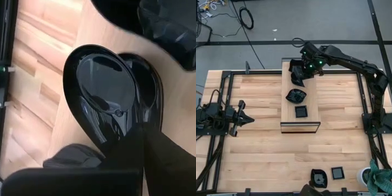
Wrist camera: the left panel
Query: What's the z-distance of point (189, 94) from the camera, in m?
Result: 0.120m
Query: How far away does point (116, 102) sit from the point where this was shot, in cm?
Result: 13.2cm
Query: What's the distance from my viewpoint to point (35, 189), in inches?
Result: 1.5in
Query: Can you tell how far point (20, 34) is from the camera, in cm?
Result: 47.5cm
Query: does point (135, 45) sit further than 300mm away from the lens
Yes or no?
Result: no
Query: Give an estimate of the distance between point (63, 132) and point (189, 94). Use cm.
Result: 13.5cm
